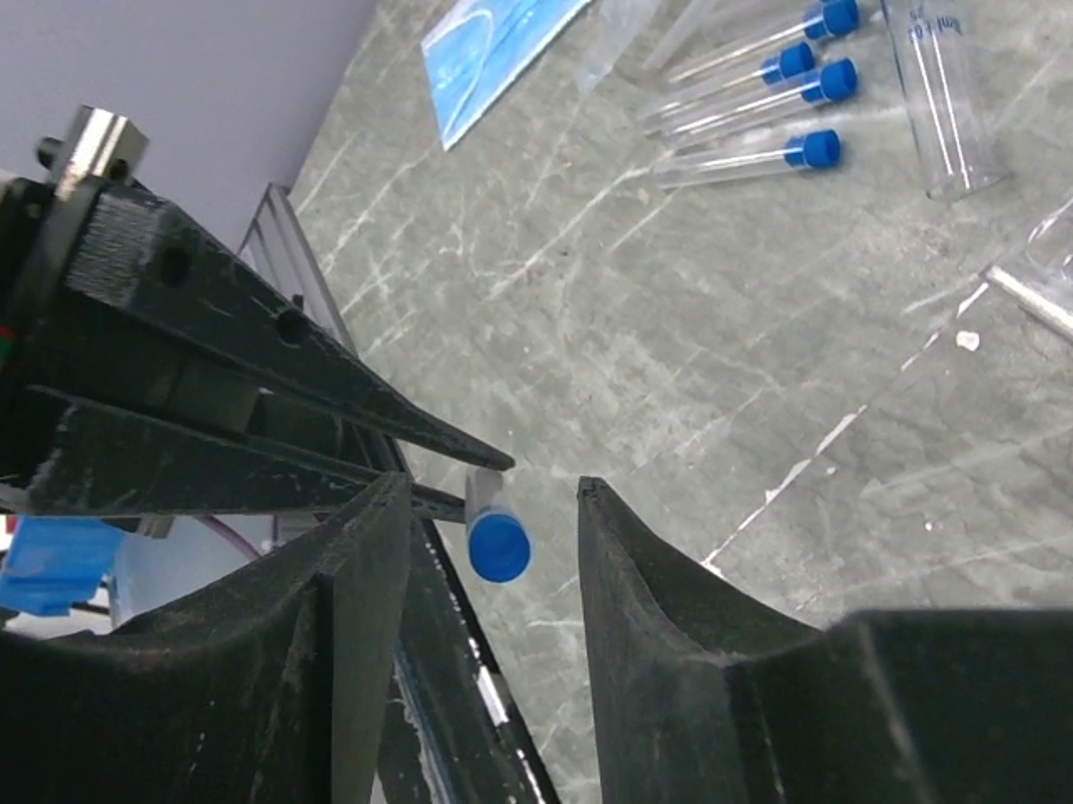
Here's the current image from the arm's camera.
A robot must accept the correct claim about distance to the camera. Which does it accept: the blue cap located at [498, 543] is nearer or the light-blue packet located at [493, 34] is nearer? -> the blue cap is nearer
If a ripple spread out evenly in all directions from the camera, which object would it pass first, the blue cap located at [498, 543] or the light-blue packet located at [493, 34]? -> the blue cap
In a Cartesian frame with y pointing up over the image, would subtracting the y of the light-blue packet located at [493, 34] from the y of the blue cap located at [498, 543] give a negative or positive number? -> negative
